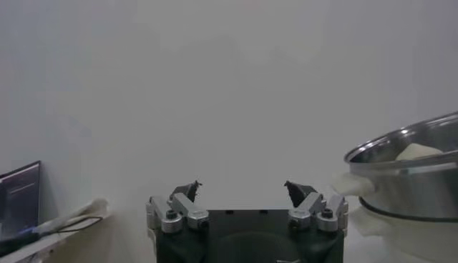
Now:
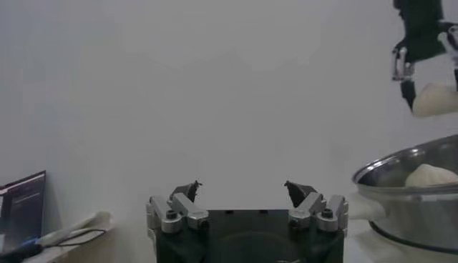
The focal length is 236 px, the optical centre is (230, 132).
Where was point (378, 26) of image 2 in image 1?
[370, 10]
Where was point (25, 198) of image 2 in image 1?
[20, 188]
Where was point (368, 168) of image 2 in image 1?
[360, 149]
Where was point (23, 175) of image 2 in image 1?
[17, 165]
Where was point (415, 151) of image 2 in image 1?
[405, 133]
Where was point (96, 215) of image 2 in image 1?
[94, 202]
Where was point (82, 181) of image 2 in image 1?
[78, 170]
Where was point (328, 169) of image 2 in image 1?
[321, 153]
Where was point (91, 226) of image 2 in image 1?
[89, 213]
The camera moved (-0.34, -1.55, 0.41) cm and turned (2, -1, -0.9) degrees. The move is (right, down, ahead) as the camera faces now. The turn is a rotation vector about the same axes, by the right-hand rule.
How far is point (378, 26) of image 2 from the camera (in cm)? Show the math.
In image 1: (370, 10)
Lens distortion: small
Without the rotation = (370, 10) rotated by (-2, 1, 0.9) degrees = (375, 21)
Disparity in y = 21 − 26 = -5 px, too small to triangulate
Depth ≈ 62.6 cm
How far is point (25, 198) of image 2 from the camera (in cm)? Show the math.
In image 1: (20, 188)
Lens distortion: small
Without the rotation = (20, 188) rotated by (-2, 1, 0.9) degrees = (25, 193)
Disparity in y = 193 − 198 = -5 px, too small to triangulate
Depth ≈ 69.7 cm
